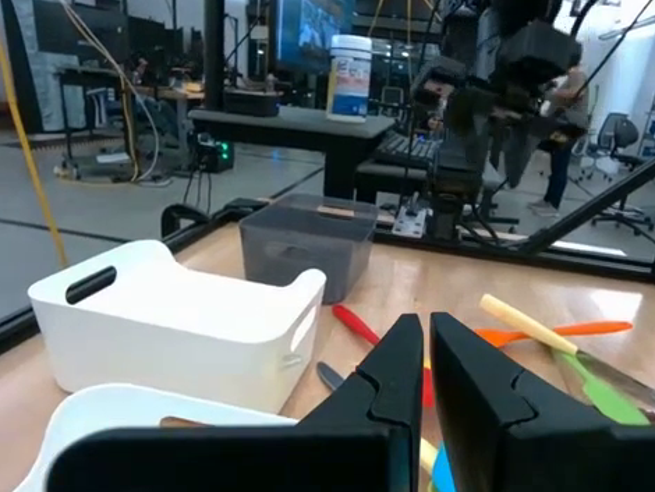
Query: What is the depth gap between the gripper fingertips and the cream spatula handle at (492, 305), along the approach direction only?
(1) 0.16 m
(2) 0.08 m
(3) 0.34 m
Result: (3)
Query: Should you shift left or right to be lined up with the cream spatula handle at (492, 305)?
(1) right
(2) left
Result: (1)
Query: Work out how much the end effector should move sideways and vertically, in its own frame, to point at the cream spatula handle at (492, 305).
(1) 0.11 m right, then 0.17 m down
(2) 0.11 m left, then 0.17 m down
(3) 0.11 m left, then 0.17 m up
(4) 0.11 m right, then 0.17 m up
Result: (1)
